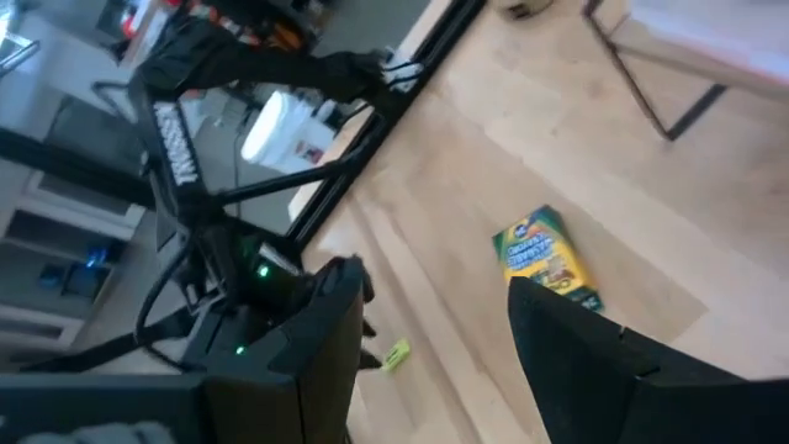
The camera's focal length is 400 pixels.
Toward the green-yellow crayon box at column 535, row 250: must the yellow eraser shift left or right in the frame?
Right.

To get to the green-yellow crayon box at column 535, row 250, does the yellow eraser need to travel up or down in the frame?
Up.

